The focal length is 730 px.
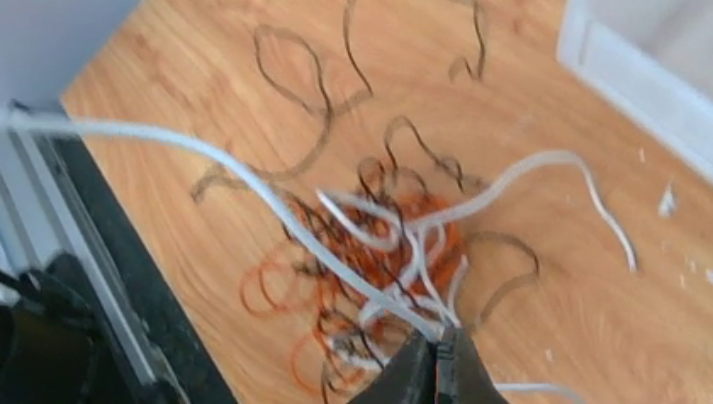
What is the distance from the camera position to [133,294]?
51.7cm

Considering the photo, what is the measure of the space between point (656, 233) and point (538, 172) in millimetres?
70

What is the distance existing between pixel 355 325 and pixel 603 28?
179 mm

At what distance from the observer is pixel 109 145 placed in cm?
59.2

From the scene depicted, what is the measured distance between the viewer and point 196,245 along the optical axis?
0.48 meters

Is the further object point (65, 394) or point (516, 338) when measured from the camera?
point (65, 394)

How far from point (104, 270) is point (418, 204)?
0.27 m

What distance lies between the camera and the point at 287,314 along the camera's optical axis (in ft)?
1.36

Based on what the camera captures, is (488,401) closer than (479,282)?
Yes

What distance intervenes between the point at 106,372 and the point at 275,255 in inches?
5.02

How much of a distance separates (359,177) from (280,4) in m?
0.18

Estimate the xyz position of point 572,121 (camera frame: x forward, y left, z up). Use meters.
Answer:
(0.359, -0.109, 0.041)

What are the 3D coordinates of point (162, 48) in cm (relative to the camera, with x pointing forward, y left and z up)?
(60.5, 14.6, 11.8)

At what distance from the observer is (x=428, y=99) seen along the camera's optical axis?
421mm

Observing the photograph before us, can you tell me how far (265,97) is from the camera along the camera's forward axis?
0.51 metres

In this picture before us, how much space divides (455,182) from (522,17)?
103 millimetres

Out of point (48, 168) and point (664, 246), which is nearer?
point (664, 246)

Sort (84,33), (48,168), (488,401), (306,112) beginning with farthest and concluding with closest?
(84,33) → (48,168) → (306,112) → (488,401)

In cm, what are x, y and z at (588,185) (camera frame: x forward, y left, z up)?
(33.8, -11.1, 0.8)

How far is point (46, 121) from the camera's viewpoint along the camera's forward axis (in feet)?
2.21

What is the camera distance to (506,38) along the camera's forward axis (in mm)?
407

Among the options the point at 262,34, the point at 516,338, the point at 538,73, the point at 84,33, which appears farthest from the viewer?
the point at 84,33

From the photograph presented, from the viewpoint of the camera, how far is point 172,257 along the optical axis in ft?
1.62
